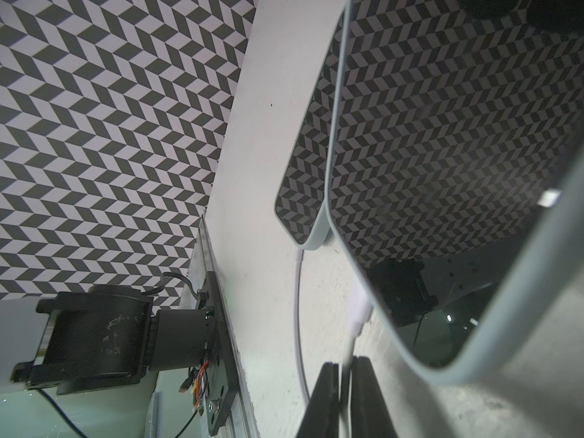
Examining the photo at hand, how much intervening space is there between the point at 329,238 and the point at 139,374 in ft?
0.728

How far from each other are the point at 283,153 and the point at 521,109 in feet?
0.621

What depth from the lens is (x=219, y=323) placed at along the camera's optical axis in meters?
0.275

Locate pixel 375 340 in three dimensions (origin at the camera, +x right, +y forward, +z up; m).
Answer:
(0.040, 0.111, -0.054)

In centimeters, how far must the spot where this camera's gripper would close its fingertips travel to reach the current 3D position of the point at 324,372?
1.3

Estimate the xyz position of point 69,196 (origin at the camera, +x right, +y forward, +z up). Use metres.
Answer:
(-0.369, 0.454, 0.034)

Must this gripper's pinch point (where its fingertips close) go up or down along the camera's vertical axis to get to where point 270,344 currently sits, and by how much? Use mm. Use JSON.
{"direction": "down", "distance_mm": 39}

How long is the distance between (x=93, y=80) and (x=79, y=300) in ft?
1.089

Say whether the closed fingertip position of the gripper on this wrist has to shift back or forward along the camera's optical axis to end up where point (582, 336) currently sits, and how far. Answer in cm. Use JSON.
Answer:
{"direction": "back", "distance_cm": 3.7}

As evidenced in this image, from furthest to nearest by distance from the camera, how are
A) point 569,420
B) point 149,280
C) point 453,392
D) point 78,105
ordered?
point 149,280
point 78,105
point 453,392
point 569,420

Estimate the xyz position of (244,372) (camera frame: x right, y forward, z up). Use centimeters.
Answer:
(-4.1, 22.1, -12.8)

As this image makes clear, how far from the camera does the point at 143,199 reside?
49.3 centimetres

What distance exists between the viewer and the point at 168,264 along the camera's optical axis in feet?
1.871

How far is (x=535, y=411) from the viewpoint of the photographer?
0.061 metres

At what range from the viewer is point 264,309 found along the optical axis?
21.0cm

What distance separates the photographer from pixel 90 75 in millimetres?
399

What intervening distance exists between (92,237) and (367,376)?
57.6 cm

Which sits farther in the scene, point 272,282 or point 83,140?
point 83,140

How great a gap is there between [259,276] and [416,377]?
0.527ft

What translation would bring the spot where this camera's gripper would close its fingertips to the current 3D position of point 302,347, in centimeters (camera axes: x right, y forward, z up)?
(-0.8, 6.6, -2.5)

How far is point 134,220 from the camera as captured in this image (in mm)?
504

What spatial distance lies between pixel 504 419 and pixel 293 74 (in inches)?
10.50

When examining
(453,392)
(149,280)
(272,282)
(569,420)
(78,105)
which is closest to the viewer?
(569,420)

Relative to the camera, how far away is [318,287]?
0.154 meters

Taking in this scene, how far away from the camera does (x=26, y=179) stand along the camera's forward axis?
16.75 inches

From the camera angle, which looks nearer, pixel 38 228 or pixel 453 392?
pixel 453 392

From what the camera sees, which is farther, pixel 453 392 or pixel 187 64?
pixel 187 64
